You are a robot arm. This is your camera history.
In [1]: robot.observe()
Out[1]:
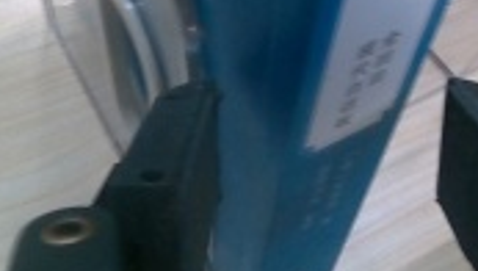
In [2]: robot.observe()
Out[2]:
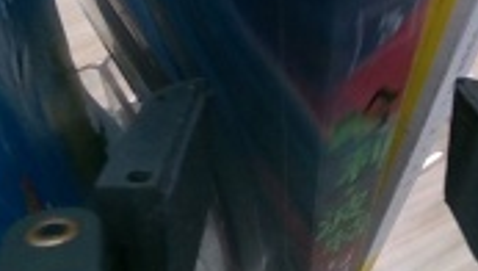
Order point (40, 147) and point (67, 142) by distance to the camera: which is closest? It's point (40, 147).
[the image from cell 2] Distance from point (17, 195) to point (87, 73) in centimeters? It's about 20.6 cm.
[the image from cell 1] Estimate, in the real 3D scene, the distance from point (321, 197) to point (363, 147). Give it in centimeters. Around 1.6 cm.
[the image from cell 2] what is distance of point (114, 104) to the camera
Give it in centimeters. Estimated at 33.4 cm.
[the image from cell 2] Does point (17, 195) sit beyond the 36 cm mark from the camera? nope
